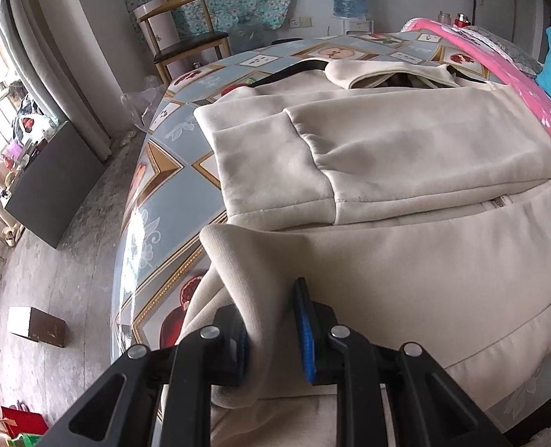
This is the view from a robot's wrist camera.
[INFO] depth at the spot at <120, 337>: 13.2 cm
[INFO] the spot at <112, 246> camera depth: 79.0 cm
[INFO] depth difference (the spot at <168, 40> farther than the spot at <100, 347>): 53.8 cm
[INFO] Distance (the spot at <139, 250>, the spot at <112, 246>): 82.7 cm
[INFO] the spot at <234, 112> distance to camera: 22.2 cm
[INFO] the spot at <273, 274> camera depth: 10.6 cm
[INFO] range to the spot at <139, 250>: 16.9 cm
